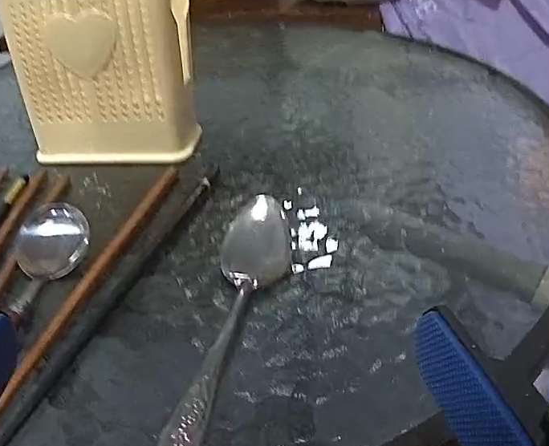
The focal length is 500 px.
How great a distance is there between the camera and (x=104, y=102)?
0.336 meters

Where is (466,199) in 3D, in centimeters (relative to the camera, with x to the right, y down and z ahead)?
(12.7, -1.3, 30.8)

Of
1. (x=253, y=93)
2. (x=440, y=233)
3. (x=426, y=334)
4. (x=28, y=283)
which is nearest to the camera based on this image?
(x=426, y=334)

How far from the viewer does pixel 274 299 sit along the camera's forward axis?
24.3 centimetres

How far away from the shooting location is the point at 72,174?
35.5cm

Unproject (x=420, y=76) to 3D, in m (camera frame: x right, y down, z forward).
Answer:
(0.164, -0.156, 0.509)

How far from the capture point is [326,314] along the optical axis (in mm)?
233

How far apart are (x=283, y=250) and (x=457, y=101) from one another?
289mm

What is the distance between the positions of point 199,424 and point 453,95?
1.321 ft

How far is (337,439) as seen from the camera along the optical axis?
6.91 inches

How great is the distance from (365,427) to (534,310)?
0.110 m

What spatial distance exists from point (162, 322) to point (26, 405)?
0.077m

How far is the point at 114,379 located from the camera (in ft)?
0.656

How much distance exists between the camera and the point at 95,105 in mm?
339

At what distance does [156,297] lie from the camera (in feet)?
0.803

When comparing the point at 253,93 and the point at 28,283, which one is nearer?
the point at 28,283

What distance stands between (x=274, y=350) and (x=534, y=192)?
8.53 inches

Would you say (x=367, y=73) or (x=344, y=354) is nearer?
(x=344, y=354)

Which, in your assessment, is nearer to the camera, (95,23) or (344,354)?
(344,354)

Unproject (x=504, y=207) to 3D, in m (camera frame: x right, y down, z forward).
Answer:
(0.150, -0.007, 0.298)

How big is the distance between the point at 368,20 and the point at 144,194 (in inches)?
24.86

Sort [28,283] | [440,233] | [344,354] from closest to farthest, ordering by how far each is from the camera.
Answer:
[344,354]
[28,283]
[440,233]

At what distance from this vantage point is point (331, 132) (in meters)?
0.397
